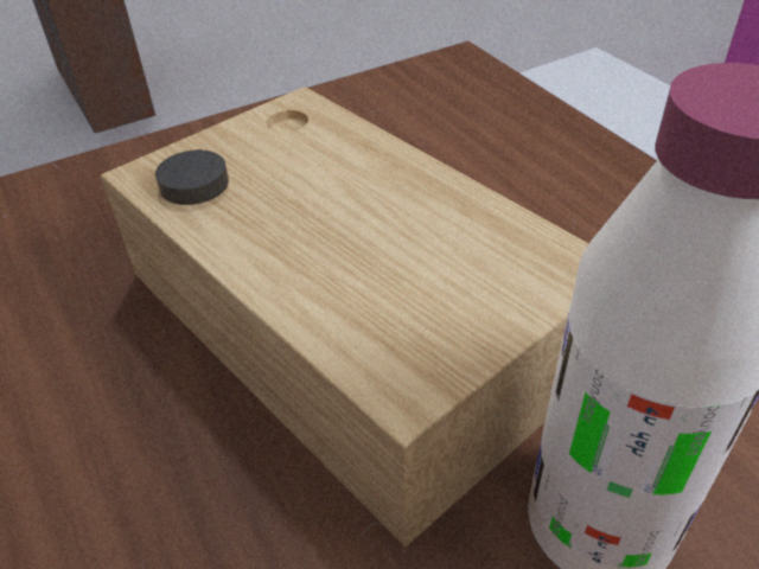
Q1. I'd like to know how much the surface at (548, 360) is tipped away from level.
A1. 90°

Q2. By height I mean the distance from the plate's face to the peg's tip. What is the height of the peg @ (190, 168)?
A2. 0.3 in

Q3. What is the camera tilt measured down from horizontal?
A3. 43°

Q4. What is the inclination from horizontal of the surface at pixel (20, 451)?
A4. 0°

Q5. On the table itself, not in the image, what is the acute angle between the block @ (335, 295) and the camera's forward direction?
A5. 40°

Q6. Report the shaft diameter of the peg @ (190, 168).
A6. 1.1 in

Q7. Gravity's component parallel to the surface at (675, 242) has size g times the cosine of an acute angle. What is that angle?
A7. 21°

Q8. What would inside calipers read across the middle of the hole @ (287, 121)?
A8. 0.8 in

